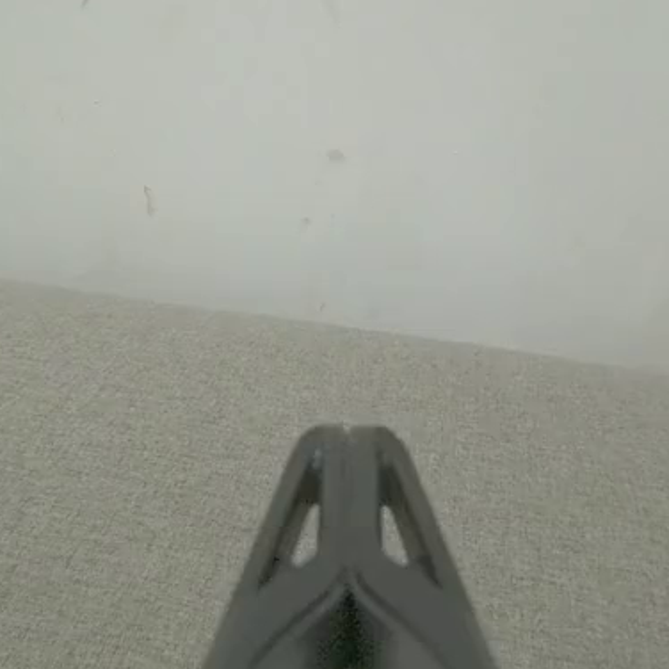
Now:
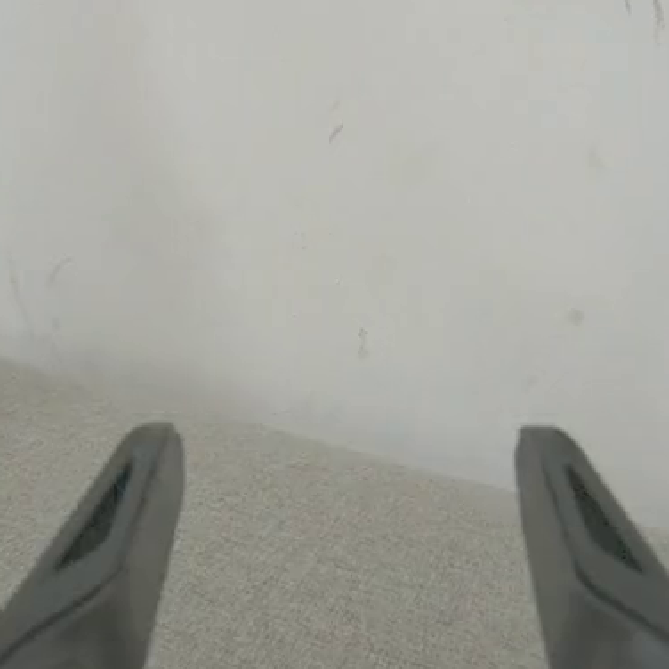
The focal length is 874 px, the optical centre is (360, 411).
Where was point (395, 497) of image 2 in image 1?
[174, 331]
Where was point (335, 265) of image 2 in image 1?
[108, 128]
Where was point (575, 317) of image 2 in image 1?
[334, 156]
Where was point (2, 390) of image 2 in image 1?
out of view
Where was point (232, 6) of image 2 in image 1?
out of view
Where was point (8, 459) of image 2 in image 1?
out of view
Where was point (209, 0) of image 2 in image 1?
out of view
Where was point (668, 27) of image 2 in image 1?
out of view
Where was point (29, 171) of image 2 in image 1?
out of view
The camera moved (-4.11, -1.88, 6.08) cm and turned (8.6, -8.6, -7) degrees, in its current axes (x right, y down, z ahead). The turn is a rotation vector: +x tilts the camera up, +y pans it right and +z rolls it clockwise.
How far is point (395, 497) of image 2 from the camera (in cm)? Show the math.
In image 1: (174, 331)
Lens distortion: small
Without the rotation = (174, 331) rotated by (-8.6, 8.6, 7) degrees = (311, 449)
Disparity in x = 311 - 395 = -84 px
Pixels from centre = 311 - 360 = -49 px
Depth = (focal length * move right - pixels from centre * move ahead) / disparity = (874 * (-4.11) - (-49) * 6.08) / (-84) = (-3592.14 - (-297.92)) / (-84) = -3294.22 / (-84) = 39.2 cm
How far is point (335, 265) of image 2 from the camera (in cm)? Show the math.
In image 1: (108, 128)
Lens distortion: small
Without the rotation = (108, 128) rotated by (-8.6, 8.6, 7) degrees = (278, 254)
Disparity in x = 278 - 335 = -57 px
Pixels from centre = 278 - 360 = -82 px
Depth = (focal length * move right - pixels from centre * move ahead) / disparity = (874 * (-4.11) - (-82) * 6.08) / (-57) = (-3592.14 - (-498.56)) / (-57) = -3093.58 / (-57) = 54.3 cm
